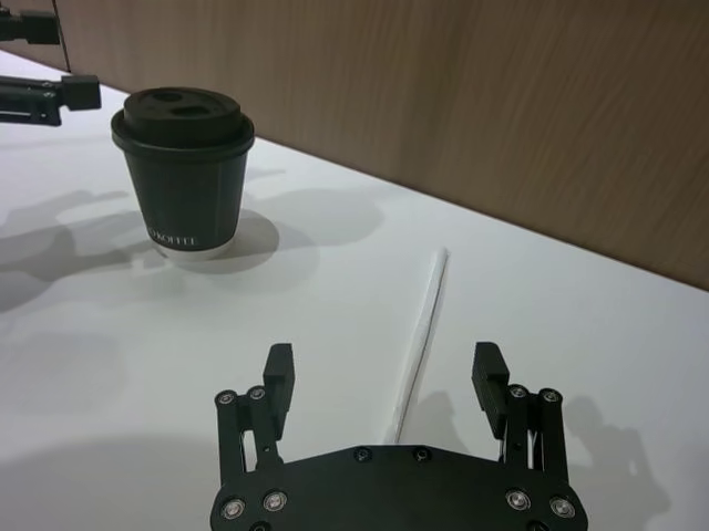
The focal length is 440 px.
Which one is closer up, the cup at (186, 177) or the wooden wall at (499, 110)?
The cup

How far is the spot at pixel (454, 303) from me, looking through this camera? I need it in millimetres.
341 mm

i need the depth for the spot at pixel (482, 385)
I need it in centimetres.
16.0 cm

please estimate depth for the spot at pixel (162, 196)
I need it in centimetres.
28.0 cm

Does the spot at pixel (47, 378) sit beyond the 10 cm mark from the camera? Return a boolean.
True

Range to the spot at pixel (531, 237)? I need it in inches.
17.2 in

